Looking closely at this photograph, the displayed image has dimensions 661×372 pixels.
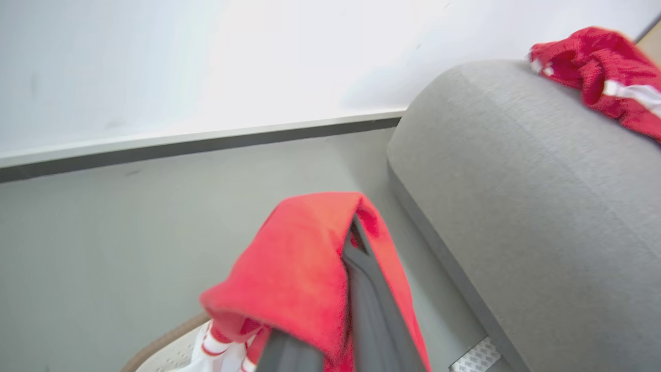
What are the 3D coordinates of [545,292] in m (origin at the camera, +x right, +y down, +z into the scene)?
(0.287, 0.127, 0.324)

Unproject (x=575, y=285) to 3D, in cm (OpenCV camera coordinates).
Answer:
(30.0, 10.8, 29.3)

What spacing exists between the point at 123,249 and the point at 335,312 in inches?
20.71

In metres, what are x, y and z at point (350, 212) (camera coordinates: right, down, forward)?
(0.008, 0.005, 0.096)

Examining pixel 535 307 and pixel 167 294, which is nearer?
pixel 535 307

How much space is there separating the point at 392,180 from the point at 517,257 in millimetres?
291

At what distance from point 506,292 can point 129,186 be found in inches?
28.21

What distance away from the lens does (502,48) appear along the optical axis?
0.739 metres

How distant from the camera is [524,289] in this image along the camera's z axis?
34.7 centimetres

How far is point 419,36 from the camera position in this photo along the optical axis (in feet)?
1.953

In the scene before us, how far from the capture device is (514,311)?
368 millimetres

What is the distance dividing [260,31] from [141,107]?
0.266m

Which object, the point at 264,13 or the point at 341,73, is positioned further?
the point at 341,73

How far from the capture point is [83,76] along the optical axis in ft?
1.272

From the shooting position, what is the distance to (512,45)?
2.446 ft

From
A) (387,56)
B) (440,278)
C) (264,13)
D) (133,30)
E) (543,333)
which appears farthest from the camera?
(387,56)

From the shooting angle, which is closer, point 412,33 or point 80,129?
point 80,129

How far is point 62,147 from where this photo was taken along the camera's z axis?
44.7 centimetres

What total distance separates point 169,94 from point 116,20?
0.134 meters

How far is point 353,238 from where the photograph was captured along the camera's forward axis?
0.305 feet

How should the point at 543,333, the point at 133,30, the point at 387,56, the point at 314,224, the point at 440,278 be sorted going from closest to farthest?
the point at 314,224
the point at 543,333
the point at 133,30
the point at 440,278
the point at 387,56

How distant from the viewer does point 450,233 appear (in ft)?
1.467

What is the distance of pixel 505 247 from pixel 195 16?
0.599 meters
